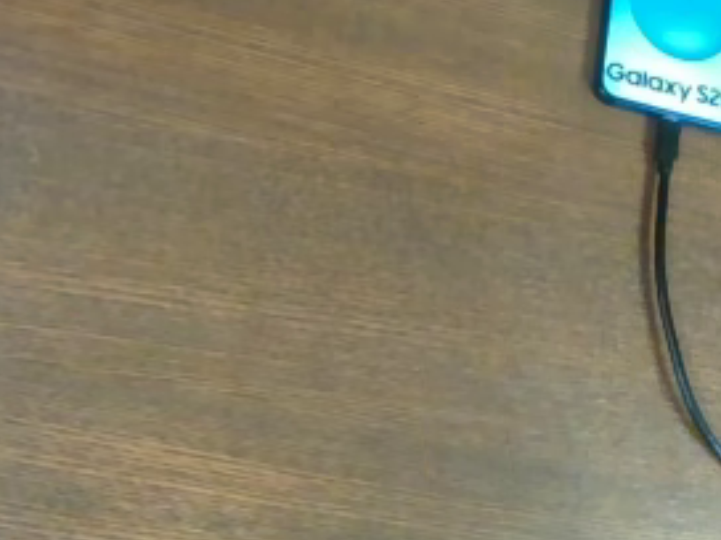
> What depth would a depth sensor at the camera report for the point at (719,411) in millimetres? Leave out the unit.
367
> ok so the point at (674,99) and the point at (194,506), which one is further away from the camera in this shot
point at (674,99)
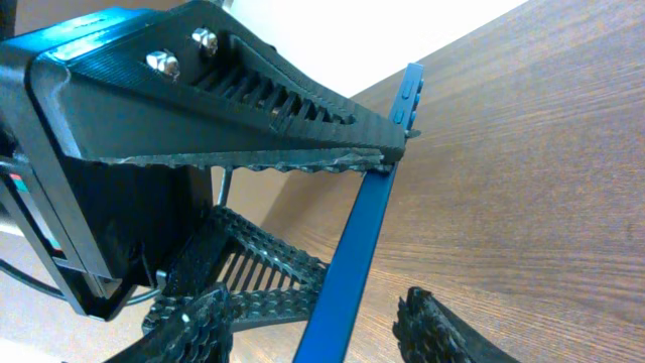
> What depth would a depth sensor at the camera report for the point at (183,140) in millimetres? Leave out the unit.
74
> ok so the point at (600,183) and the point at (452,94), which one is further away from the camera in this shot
point at (452,94)
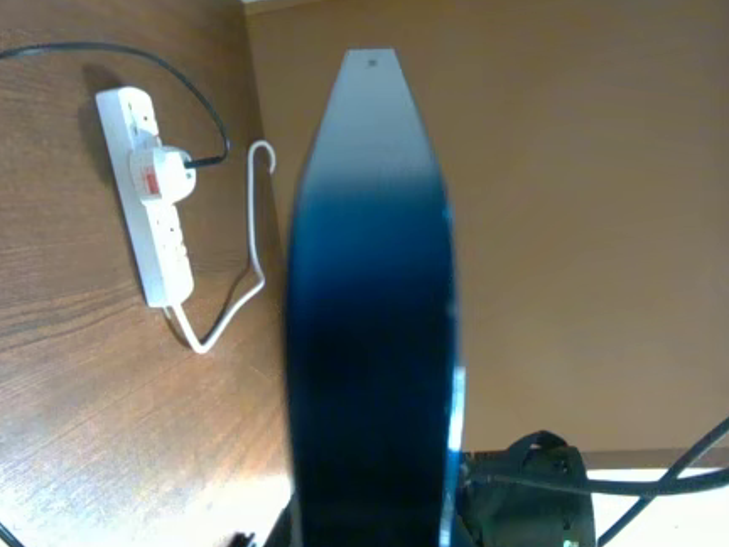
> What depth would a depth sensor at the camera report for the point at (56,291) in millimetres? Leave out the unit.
418
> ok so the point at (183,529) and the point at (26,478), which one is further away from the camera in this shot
point at (183,529)
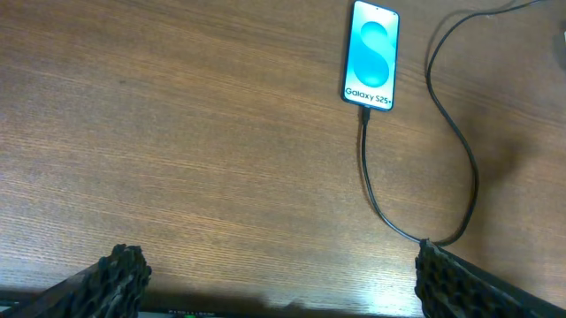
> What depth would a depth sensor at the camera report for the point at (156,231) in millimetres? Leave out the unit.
304
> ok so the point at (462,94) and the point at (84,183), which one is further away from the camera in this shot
point at (462,94)
